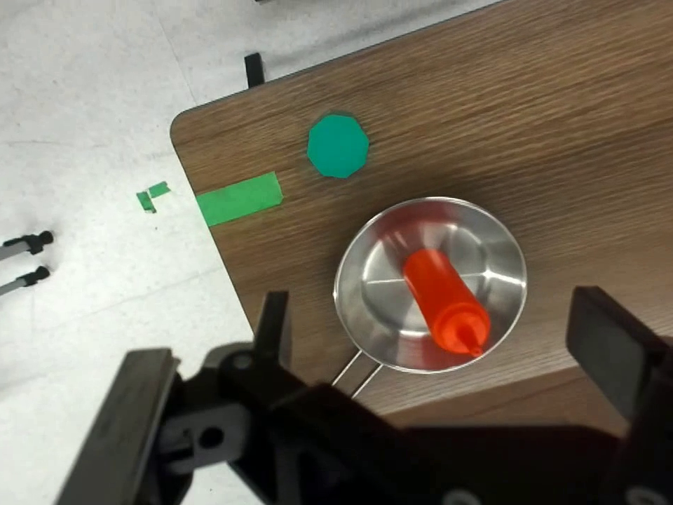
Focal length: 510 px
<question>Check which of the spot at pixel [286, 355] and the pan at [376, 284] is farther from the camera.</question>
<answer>The pan at [376, 284].</answer>
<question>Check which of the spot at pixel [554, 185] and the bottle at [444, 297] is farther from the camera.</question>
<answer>The spot at pixel [554, 185].</answer>
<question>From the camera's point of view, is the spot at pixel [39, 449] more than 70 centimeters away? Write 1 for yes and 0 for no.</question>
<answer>1</answer>
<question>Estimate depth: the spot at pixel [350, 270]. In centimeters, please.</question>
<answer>Approx. 37.7 centimeters.</answer>
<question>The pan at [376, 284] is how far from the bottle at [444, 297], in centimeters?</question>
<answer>Approx. 8.3 centimeters.</answer>
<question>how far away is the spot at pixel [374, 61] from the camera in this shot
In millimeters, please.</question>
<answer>Approx. 342 millimeters.</answer>
